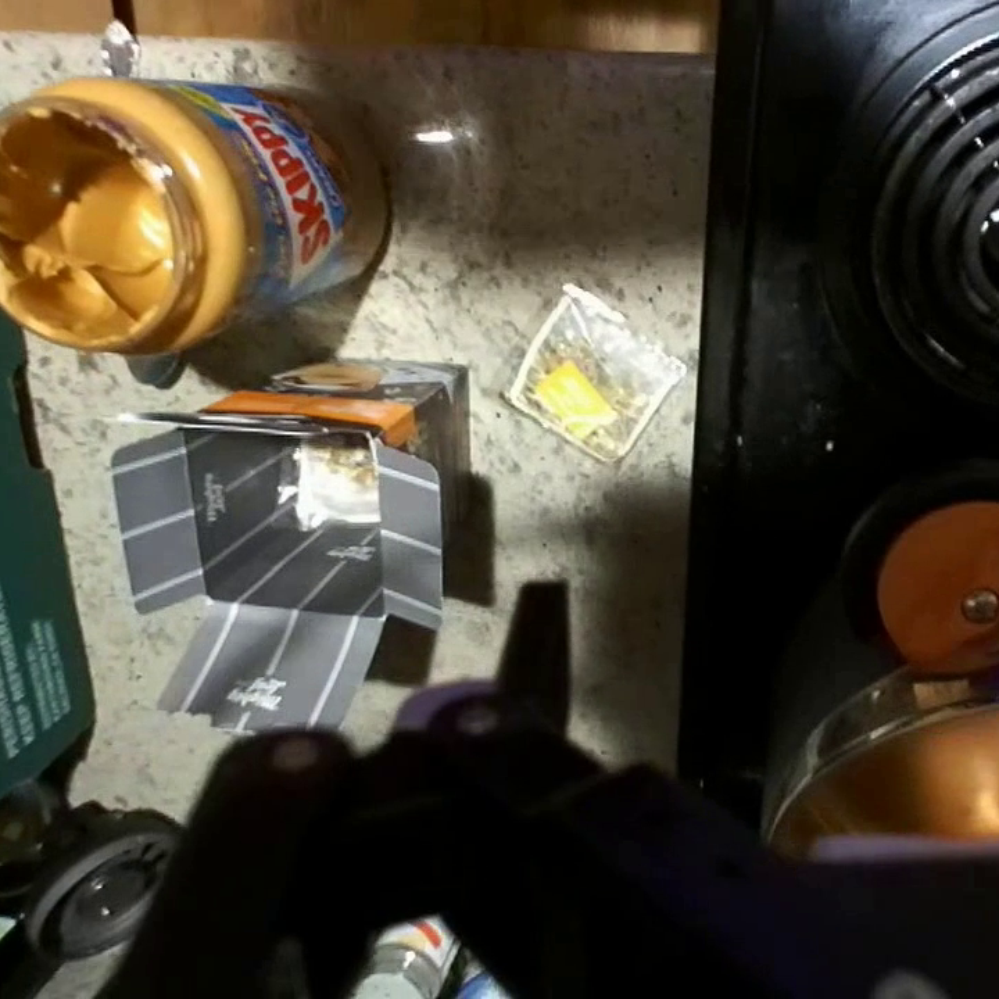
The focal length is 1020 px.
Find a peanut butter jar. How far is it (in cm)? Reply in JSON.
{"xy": [243, 206], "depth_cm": 37.8}
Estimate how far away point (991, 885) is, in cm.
9.2
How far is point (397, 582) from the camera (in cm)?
43.6
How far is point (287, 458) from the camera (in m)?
0.52
